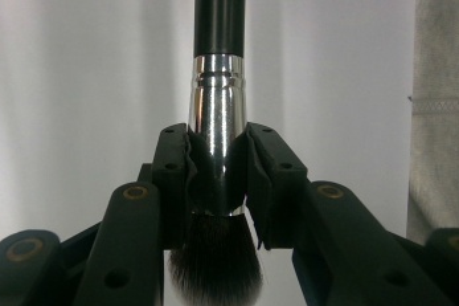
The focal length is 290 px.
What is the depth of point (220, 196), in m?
0.09
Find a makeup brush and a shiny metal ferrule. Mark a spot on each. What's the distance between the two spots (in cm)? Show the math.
Makeup brush: pixel (213, 266), depth ≈ 8.7 cm
Shiny metal ferrule: pixel (217, 113), depth ≈ 8.9 cm
Gap in the image plane ≈ 4.7 cm
Depth gap = 8.9 - 8.7 = 0.2 cm
Distance = √(gap in the image plane² + depth gap²) = √(4.7² + 0.2²) = 4.7 cm
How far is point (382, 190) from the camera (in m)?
0.18
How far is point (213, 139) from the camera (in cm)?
9.3
